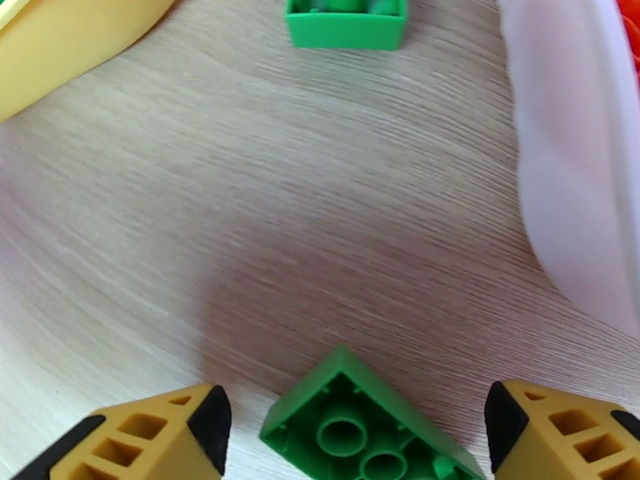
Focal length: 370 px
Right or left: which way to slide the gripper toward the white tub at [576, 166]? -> right
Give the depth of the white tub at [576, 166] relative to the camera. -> 5.9 centimeters
